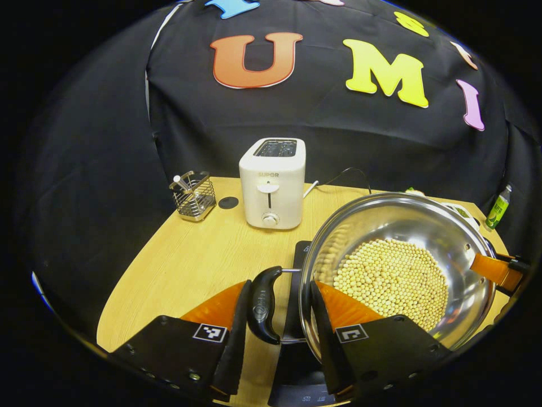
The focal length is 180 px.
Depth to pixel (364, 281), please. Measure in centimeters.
Pixel (364, 281) sits about 15.7 cm away.
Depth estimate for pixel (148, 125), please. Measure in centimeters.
Roughly 49.3 cm.
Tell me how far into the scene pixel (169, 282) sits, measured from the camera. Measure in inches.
Estimated at 9.7 in.
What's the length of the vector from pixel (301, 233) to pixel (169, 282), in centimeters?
Straight line: 27.4 cm.
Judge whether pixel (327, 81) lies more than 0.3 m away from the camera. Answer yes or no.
Yes.
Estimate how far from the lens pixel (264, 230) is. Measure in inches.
Its depth is about 14.3 in.
